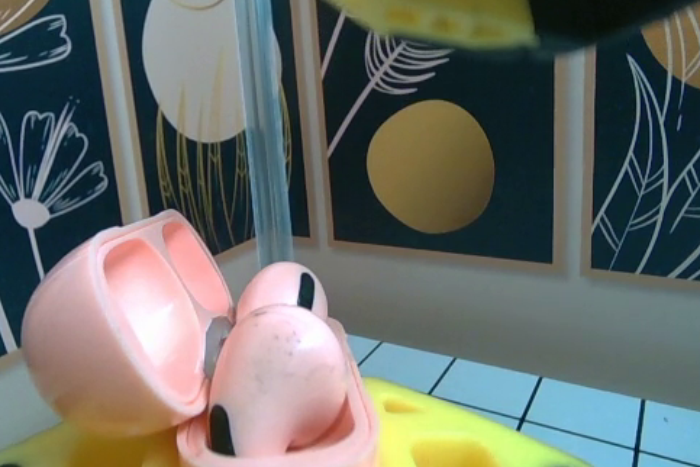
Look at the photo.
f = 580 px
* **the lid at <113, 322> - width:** 0.9 inches
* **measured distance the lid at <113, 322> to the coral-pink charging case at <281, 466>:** 0.9 inches
